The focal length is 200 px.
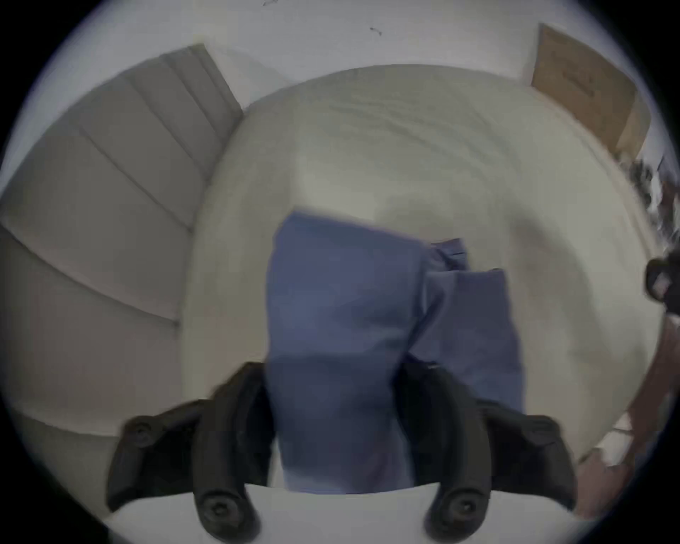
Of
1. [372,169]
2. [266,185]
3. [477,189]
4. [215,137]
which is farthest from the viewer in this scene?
[215,137]

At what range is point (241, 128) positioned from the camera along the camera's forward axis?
45.7 cm

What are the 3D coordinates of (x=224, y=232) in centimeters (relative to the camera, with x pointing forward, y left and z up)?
(26.7, 17.4, 6.0)

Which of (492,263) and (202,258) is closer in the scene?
(492,263)

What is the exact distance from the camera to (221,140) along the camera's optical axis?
38.1cm

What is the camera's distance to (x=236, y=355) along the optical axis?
0.192 metres

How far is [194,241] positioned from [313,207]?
0.717 ft

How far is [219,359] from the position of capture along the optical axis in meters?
0.196

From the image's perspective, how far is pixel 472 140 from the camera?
22.0cm

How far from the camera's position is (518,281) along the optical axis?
5.65 inches

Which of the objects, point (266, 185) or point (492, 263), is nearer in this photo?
point (492, 263)

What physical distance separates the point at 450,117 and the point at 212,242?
17.94 inches

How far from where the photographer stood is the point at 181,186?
256 millimetres

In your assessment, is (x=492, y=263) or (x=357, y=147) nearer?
(x=492, y=263)

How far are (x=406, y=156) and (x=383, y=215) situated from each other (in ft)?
0.355

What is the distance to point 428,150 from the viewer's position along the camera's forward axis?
0.229 m

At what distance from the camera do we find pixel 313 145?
29.1 cm

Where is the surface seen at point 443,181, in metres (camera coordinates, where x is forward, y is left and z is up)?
(0.204, -0.122, 0.109)

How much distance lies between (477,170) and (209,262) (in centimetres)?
39.0

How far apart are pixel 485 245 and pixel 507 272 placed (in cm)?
3.5

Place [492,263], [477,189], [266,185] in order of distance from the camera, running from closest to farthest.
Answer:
[492,263] < [477,189] < [266,185]

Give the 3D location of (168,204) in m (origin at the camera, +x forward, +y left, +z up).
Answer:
(0.226, 0.268, 0.107)

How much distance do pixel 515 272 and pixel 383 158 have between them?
0.696 feet
